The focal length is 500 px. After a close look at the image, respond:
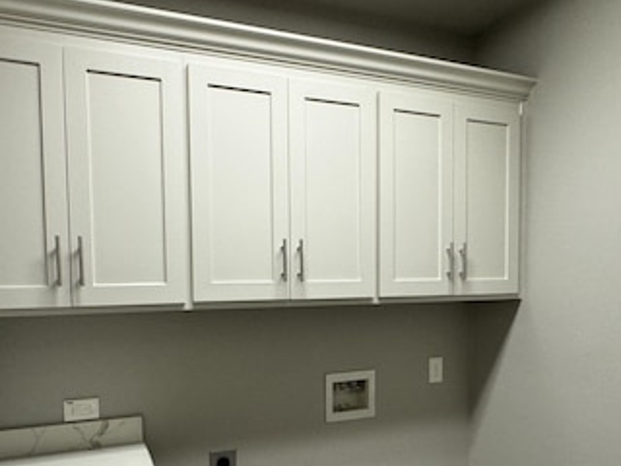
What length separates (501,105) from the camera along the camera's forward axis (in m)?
2.24

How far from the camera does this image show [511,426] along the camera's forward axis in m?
2.19

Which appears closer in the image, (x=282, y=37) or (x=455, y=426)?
(x=282, y=37)

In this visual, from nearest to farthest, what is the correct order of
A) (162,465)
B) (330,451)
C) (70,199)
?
1. (70,199)
2. (162,465)
3. (330,451)

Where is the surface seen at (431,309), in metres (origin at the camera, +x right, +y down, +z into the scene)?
(0.57, 0.39, 2.39)

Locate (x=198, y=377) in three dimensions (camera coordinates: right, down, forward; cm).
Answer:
(-45, 59, 189)

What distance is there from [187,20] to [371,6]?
3.21 feet

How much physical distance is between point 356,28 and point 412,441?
6.24 feet

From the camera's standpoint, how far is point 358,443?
216 cm

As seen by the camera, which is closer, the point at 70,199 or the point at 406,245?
the point at 70,199

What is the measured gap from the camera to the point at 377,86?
198cm

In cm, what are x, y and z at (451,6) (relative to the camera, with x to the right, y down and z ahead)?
(59, -93, 237)

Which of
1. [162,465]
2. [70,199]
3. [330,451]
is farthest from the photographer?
[330,451]

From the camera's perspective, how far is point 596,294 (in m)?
1.92

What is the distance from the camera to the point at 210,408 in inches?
74.3

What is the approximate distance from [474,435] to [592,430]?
25.0 inches

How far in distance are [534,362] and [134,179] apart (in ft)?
5.80

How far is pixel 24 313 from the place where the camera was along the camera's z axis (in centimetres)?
140

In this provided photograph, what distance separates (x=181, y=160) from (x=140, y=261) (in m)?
0.35

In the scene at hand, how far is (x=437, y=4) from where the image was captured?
2346 millimetres

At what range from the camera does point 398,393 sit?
2276mm

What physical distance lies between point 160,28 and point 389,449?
1.94m
